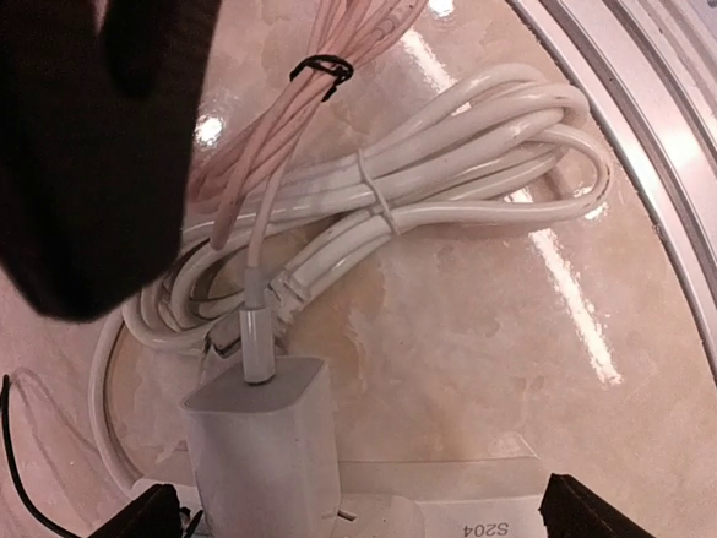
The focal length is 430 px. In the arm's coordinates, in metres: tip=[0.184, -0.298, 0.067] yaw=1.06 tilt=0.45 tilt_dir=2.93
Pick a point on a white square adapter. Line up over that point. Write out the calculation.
White square adapter: pixel (262, 454)
Spot straight below the gripper: (383, 426)
Error right in the image ≈ -0.016 m
Error up in the image ≈ 0.021 m (as if seen from straight overhead; perspective puts the point's pixel below the landing spot)
Image right, in the arm's axes = (cos(yaw), sin(yaw)) = (cos(1.06), sin(1.06)) = (0.489, 0.872)
Image up, in the arm's axes = (-sin(yaw), cos(yaw)) = (-0.872, 0.489)
Move = error right * image right + error up * image up = -0.016 * (0.489, 0.872) + 0.021 * (-0.872, 0.489) = (-0.026, -0.004) m
New position = tip + move = (0.184, -0.298) + (-0.026, -0.004) = (0.158, -0.302) m
Distance to move = sqrt((-0.026)^2 + (-0.004)^2) = 0.026 m
Lined up before moving (within 0.02 m)? 0.026 >= 0.02, so no
